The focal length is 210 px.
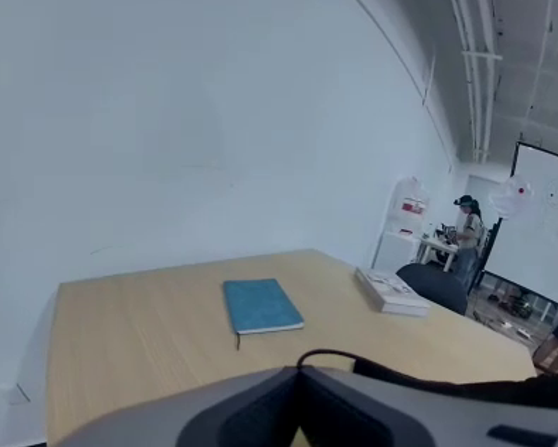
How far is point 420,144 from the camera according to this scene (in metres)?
1.793

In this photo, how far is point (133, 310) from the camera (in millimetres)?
365

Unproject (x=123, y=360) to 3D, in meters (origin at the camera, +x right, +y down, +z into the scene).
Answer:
(-0.245, 0.196, 0.245)

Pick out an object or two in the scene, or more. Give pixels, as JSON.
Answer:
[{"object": "bag", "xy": [541, 391]}, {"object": "cord", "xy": [325, 352]}]

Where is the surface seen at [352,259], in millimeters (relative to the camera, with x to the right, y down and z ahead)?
(508, 241, 1400)

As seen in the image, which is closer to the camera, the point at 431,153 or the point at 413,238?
the point at 413,238

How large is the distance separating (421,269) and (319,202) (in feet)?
2.228

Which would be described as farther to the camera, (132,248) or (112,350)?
(132,248)

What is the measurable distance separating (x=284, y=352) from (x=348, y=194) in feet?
3.246

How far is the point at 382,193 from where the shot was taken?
145.0 cm

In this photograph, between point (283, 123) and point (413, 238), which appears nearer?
point (283, 123)

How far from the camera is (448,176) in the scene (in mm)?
3145

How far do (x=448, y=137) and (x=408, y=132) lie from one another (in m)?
1.795

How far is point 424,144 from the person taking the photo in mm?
1885

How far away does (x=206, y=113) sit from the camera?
0.579 m

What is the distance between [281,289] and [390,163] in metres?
1.355

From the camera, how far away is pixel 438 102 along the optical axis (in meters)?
1.922

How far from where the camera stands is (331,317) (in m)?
0.455
